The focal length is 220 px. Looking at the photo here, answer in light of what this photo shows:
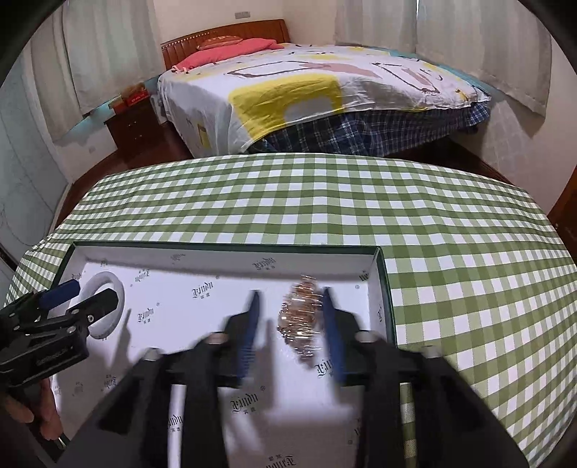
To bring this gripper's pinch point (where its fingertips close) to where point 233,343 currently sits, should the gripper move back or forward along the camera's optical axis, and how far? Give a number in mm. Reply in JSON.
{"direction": "back", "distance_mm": 52}

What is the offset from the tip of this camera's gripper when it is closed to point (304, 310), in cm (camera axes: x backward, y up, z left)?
(-1.0, -0.8, -0.8)

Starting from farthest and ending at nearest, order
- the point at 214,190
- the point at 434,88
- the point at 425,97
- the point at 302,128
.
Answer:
the point at 434,88 → the point at 425,97 → the point at 302,128 → the point at 214,190

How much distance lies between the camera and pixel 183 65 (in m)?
1.220

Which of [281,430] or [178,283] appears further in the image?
[178,283]

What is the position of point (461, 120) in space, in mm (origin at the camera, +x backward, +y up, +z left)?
(-673, 559, -786)

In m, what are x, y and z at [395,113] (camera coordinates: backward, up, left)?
(-0.452, 0.327, -0.268)

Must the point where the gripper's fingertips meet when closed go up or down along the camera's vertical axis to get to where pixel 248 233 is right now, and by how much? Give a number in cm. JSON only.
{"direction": "up", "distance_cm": 4.4}

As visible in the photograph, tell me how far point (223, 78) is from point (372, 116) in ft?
1.161

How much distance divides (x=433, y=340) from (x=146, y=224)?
31.5cm

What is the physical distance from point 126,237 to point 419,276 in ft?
1.030

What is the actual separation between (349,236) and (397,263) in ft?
0.162

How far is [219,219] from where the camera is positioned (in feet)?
0.729

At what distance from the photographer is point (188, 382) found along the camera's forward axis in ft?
0.176

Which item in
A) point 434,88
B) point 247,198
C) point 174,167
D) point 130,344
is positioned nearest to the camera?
point 130,344

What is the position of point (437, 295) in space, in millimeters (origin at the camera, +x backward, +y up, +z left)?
(-141, -42, -113)

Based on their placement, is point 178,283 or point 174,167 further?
point 174,167

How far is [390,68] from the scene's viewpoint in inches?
20.98

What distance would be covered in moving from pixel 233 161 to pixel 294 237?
0.180 meters

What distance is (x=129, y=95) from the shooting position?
1.197 m

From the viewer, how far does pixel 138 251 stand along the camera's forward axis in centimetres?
16.0

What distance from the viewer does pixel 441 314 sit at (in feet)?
0.428

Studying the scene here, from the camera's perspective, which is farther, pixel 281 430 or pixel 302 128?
pixel 302 128

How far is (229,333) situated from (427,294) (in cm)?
14.3

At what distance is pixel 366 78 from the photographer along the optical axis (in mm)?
367

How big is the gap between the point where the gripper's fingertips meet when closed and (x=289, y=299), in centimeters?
1.8

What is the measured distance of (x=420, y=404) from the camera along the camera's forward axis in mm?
47
